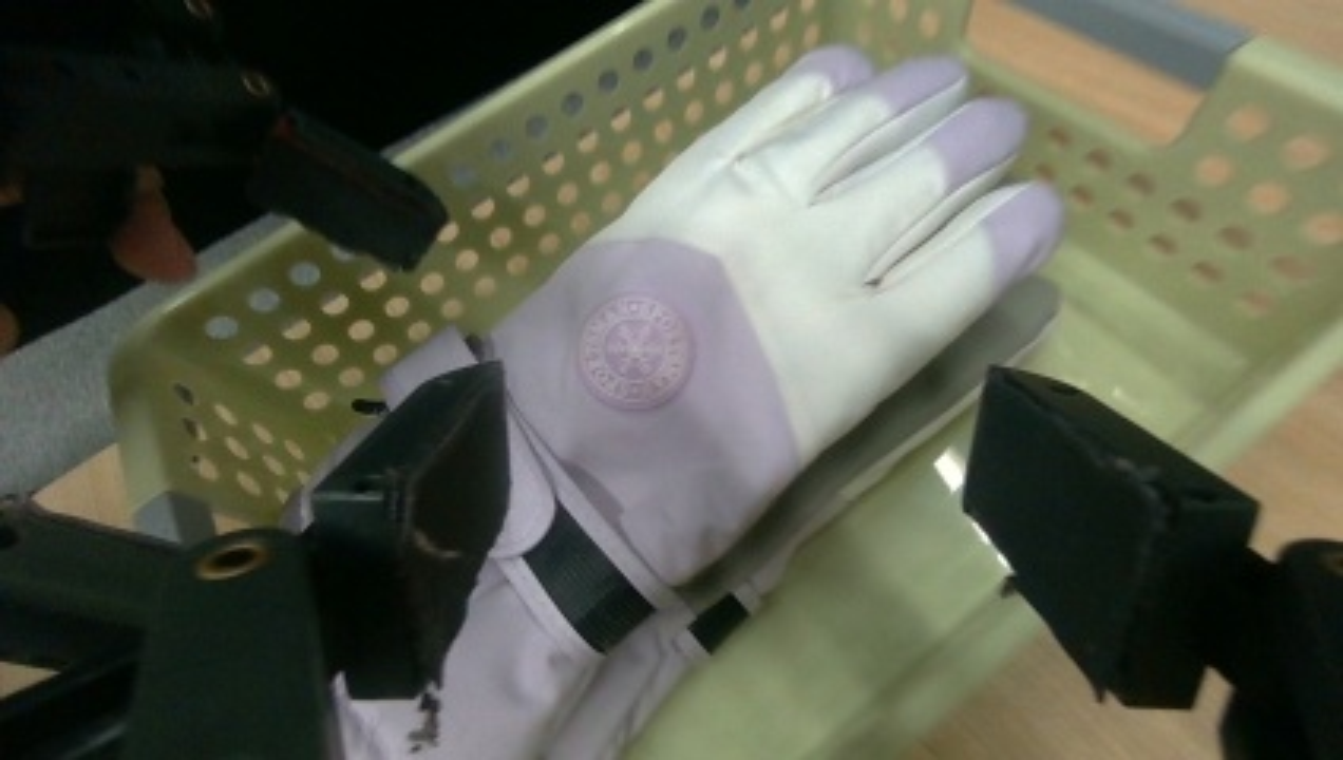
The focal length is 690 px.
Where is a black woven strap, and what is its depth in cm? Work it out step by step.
Location: (603, 606)
Edge pixels: (544, 539), (625, 632)
Span in pixels = √((625 − 544)² + (632 − 539)²) = 123 px
True span ≈ 2.8 cm
Depth = focal length × true span ÷ span in pixels = 690 × 2.8 ÷ 123 = 15.7 cm
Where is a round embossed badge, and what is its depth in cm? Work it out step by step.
Location: (635, 353)
Edge pixels: (581, 351), (692, 351)
Span in pixels = 692 − 581 = 111 px
True span ≈ 2.9 cm
Depth = focal length × true span ÷ span in pixels = 690 × 2.9 ÷ 111 = 18.0 cm
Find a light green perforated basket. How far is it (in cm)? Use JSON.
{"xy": [1195, 270], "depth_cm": 21.4}
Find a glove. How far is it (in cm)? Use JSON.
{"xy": [809, 254], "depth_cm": 17.8}
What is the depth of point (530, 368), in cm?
18.3
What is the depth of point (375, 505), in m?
0.065
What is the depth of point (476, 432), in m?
0.086
